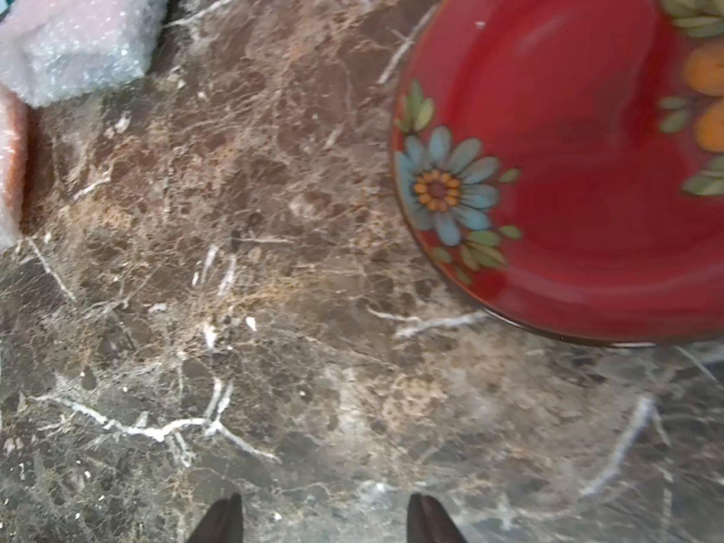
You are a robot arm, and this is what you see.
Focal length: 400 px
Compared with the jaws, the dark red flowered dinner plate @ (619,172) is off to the right.
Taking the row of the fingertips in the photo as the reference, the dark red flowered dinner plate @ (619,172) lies above it.
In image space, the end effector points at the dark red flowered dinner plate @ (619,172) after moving up.
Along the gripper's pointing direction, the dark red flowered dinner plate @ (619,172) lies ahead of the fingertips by 94 millimetres.
